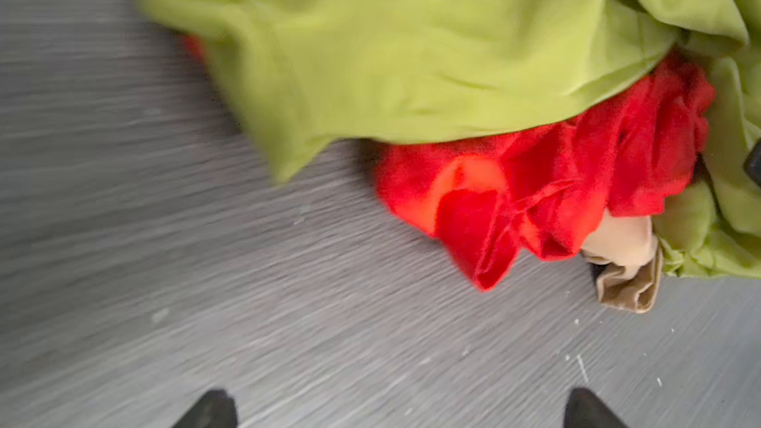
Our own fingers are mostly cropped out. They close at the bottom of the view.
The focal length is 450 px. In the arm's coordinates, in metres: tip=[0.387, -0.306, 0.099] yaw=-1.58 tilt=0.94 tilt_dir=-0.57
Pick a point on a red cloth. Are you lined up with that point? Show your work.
Red cloth: pixel (527, 198)
Going straight down, the gripper lands at: (246, 376)
Offset right in the image ≈ 0.117 m
Offset up in the image ≈ 0.067 m
Image right, in the arm's axes = (cos(yaw), sin(yaw)) = (cos(-1.58), sin(-1.58)) = (-0.009, -1.000)
Image up, in the arm's axes = (-sin(yaw), cos(yaw)) = (1.000, -0.009)
Move = offset right × image right + offset up × image up = 0.117 × (-0.009, -1.000) + 0.067 × (1.000, -0.009) = (0.066, -0.118) m
Target = tip + move = (0.387, -0.306) + (0.066, -0.118) = (0.453, -0.424) m
Distance to move = √(0.066² + (-0.118)²) = 0.135 m
Lined up (within 0.02 m)? 0.135 ≥ 0.02, so no
